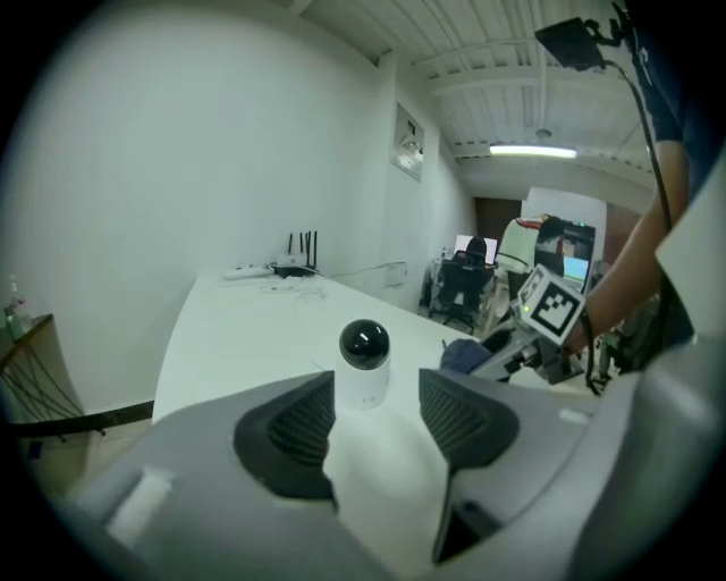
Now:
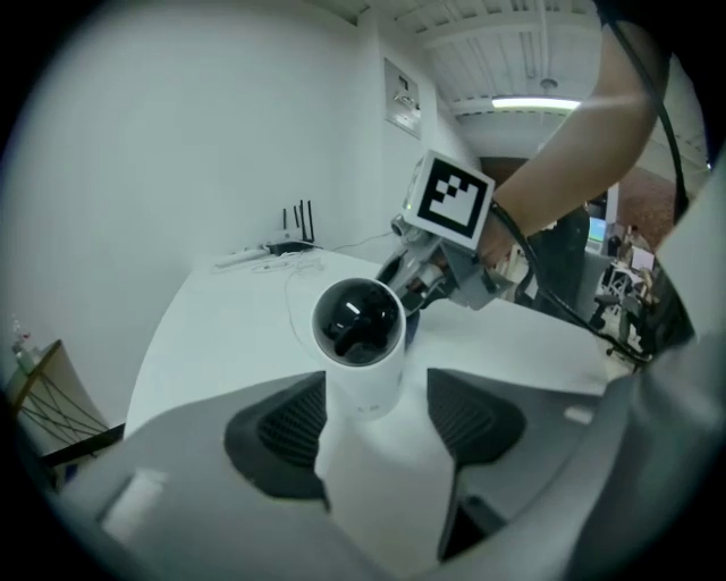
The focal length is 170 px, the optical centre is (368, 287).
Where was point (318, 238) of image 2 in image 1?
[319, 265]
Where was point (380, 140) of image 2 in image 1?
[384, 181]
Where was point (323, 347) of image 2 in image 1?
[349, 361]
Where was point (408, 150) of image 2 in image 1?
[408, 191]
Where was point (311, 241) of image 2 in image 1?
[313, 267]
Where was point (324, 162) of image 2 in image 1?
[333, 196]
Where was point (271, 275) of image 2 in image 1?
[278, 296]
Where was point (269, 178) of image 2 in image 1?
[281, 204]
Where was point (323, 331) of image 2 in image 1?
[349, 351]
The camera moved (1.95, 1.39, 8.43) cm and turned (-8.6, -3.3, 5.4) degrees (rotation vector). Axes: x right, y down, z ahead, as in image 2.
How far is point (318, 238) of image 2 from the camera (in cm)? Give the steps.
Same point in image 1: (319, 265)
Lens distortion: small
Without the rotation = (319, 265) rotated by (8.6, 3.3, -5.4) degrees = (325, 243)
Disparity in x = 325 − 318 = 7 px, too small to triangulate
Estimated depth ≈ 104.2 cm
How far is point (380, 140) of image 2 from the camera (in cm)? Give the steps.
Same point in image 1: (384, 181)
Lens distortion: too large to triangulate
Estimated depth ≈ 87.7 cm
